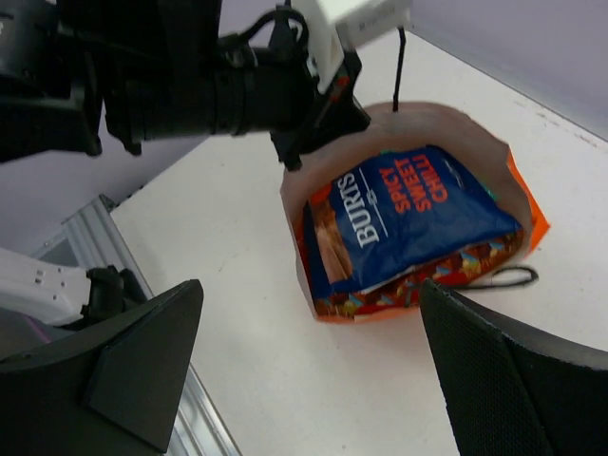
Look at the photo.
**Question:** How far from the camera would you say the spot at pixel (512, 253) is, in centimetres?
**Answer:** ~30.6 centimetres

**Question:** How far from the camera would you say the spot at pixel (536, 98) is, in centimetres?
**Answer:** ~62.3 centimetres

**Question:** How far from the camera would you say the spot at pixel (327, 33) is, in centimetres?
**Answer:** ~18.7 centimetres

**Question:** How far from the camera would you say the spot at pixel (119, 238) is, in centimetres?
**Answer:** ~68.7 centimetres

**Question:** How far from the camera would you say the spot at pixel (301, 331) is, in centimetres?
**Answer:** ~54.2 centimetres

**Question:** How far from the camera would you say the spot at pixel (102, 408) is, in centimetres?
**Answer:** ~7.9 centimetres

